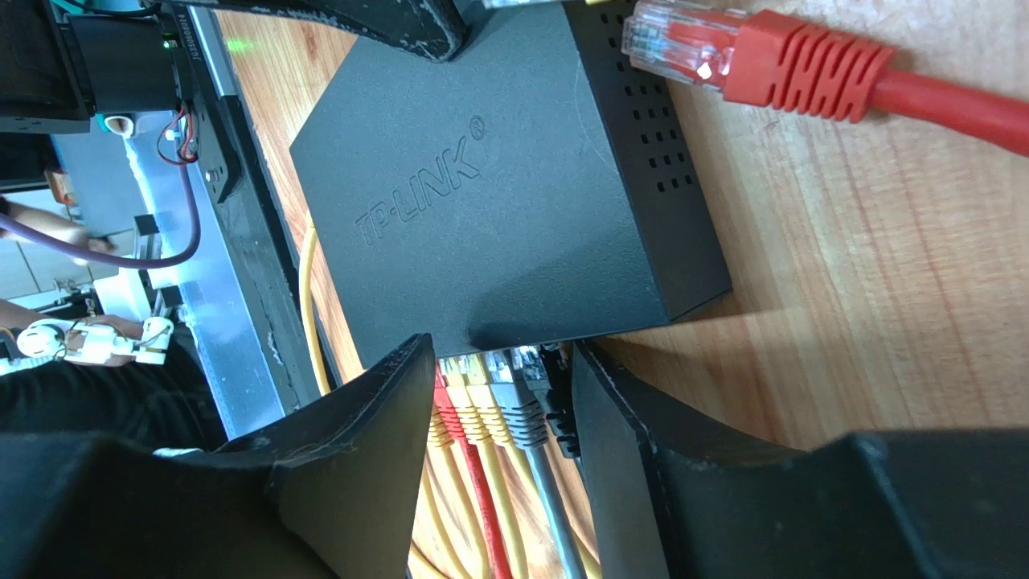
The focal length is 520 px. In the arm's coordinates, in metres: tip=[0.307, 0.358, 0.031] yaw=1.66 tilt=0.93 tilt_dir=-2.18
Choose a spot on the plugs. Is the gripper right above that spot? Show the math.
Plugs: at (489, 411)
Going straight down, the gripper lands at: (505, 347)
Gap right in the image ≈ -0.002 m
Gap up in the image ≈ -0.019 m
Image right, in the arm's axes = (cos(yaw), sin(yaw)) = (cos(1.66), sin(1.66)) = (-0.089, 0.996)
Image up, in the arm's axes = (-sin(yaw), cos(yaw)) = (-0.996, -0.089)
Move = gap right · image right + gap up · image up = -0.002 · (-0.089, 0.996) + (-0.019) · (-0.996, -0.089) = (0.019, 0.000) m
Goal = tip + move = (0.307, 0.358) + (0.019, 0.000) = (0.326, 0.358) m
Distance to move = √(0.019² + 0.000²) = 0.019 m
Lined up (within 0.02 m)? 0.019 < 0.02, so yes
